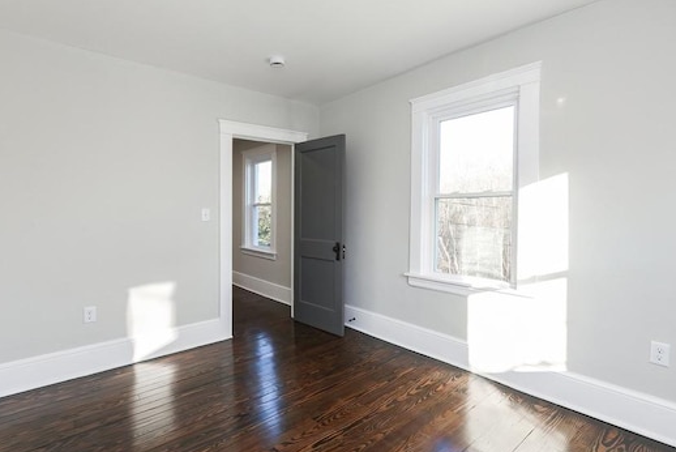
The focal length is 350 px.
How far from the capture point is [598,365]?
87.9 inches

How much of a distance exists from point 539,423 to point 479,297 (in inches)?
36.0

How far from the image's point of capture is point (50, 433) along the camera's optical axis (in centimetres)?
204

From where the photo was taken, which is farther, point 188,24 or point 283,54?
point 283,54

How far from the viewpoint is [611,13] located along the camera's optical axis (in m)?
2.15

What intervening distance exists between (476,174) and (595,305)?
48.3 inches

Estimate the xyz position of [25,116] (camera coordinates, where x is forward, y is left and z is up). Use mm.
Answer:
(2507, 2246, 783)

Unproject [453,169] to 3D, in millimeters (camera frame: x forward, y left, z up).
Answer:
(3077, -998, 492)

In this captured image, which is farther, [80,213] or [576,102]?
[80,213]

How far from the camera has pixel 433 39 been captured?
267 cm

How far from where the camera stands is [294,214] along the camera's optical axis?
4172 mm

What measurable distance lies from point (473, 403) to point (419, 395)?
1.14ft

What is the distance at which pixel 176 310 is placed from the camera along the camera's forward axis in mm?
3248

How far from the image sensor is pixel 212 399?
2.41m

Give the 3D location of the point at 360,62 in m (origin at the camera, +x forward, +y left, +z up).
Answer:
(3.05, -0.20, 1.41)

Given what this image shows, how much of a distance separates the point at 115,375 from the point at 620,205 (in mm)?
3720

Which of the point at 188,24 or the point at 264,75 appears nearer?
the point at 188,24

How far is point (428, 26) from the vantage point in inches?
97.7

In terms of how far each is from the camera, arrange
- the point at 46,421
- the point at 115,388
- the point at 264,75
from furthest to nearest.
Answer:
the point at 264,75 → the point at 115,388 → the point at 46,421

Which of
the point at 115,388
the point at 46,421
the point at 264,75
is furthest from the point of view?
the point at 264,75

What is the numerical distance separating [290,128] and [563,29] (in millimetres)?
2648

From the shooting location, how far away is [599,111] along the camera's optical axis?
221 cm

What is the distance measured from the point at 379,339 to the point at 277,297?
1.91m
